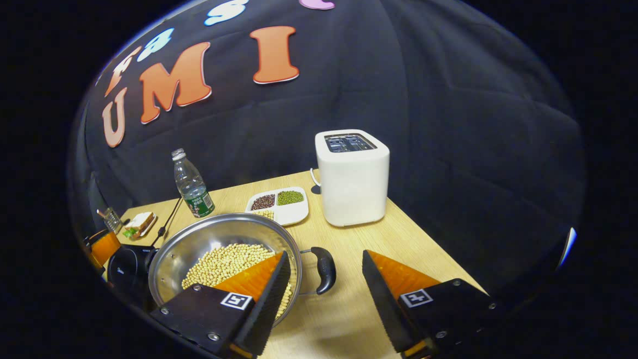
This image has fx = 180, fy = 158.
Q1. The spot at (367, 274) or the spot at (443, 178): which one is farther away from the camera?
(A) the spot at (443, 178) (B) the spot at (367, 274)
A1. (A)

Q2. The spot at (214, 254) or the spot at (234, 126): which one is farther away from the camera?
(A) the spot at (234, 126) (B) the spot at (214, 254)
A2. (A)

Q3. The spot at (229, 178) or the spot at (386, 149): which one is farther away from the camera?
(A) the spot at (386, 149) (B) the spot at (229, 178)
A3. (B)

